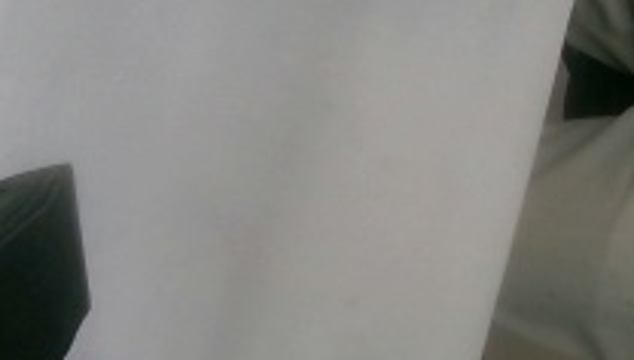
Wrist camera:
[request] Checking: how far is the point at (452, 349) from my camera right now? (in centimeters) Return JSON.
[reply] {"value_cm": 28.0}
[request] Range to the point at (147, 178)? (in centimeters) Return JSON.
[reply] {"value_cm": 26.8}
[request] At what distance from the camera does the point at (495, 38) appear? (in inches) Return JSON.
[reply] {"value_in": 10.8}
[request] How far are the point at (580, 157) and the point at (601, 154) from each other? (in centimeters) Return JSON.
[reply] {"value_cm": 1.4}
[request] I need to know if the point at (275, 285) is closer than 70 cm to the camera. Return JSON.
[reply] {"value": true}
